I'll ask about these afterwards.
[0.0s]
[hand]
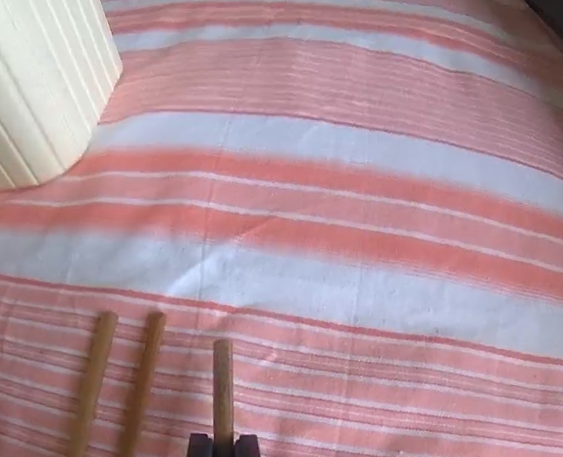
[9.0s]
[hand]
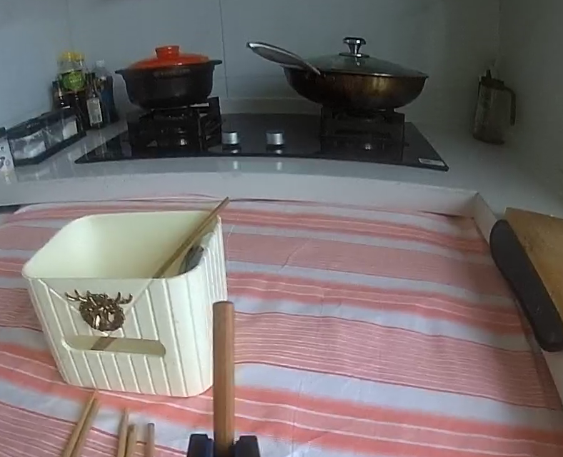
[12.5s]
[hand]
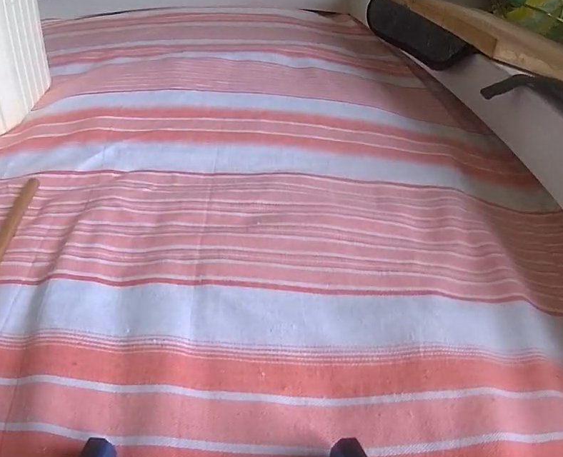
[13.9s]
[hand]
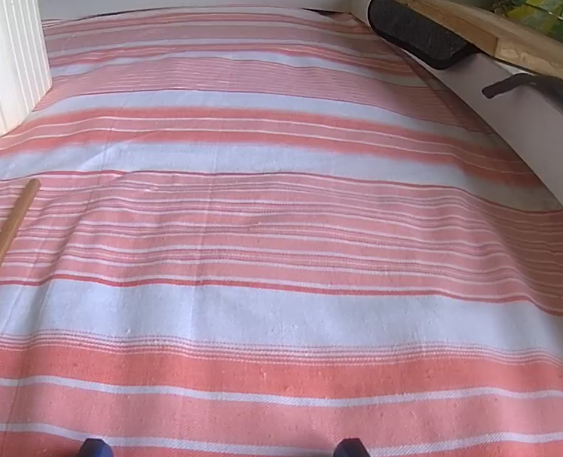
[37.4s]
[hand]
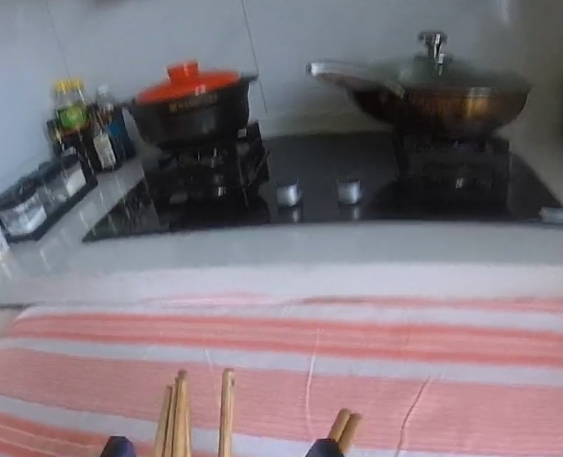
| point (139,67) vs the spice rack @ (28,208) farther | Point (139,67) |
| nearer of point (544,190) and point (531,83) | Point (544,190) |
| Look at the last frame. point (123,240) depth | 65 cm |
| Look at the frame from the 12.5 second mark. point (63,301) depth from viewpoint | 15 cm |
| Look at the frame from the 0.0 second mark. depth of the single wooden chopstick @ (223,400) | 12 cm |
